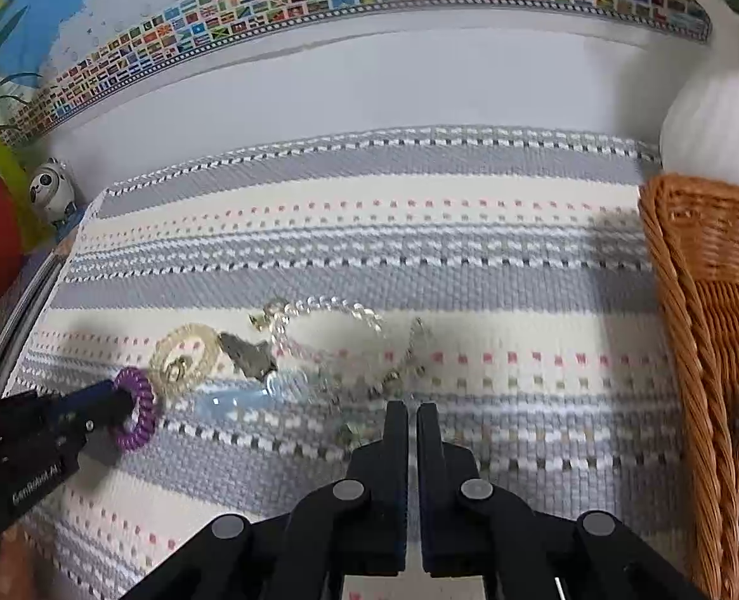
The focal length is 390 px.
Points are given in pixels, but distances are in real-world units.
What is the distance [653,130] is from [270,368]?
0.368m

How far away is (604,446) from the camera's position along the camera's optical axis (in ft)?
0.489

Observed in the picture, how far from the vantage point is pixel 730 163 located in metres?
0.160

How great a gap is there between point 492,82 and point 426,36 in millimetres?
67

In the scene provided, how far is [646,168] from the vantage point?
0.836ft

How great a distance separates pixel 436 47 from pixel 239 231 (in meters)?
0.216

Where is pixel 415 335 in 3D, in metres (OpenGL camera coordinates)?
(0.025, -0.019, -0.211)

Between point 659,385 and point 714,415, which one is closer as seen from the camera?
point 714,415

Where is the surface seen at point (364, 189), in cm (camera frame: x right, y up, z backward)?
(-0.5, 8.5, -29.3)

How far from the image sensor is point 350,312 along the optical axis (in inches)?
9.04

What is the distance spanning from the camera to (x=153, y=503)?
0.176m

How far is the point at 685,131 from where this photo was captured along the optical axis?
0.593 ft

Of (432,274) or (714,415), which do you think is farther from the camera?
(432,274)

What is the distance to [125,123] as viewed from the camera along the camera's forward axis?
13.81 inches

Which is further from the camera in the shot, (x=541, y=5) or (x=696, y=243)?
(x=541, y=5)

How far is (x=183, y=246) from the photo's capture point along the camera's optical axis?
30.7 centimetres

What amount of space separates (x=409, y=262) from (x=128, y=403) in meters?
0.202

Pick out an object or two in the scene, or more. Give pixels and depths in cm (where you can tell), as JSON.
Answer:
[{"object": "clear chain", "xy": [326, 311]}, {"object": "basket", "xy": [725, 234], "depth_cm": 15.9}]
